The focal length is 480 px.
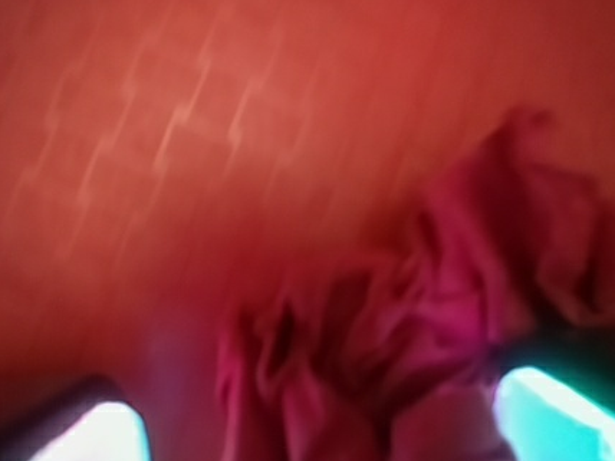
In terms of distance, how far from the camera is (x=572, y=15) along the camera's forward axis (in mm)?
86

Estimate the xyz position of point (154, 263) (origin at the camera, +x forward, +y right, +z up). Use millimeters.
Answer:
(73, -24, -5)

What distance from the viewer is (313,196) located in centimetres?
7.6

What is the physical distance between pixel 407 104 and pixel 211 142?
0.034m

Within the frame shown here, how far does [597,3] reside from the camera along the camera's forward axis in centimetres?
8.6

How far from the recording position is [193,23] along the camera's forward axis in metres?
0.077

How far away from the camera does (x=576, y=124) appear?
87 mm

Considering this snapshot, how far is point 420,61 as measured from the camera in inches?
3.23

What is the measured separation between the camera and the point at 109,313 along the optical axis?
0.073 m

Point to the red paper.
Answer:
(423, 371)

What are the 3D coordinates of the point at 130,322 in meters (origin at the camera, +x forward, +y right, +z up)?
(0.073, -0.027, -0.014)

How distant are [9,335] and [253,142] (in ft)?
0.158

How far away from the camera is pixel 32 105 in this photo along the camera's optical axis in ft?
0.245

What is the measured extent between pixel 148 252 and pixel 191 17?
0.039 metres

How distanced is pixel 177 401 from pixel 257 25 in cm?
6.2
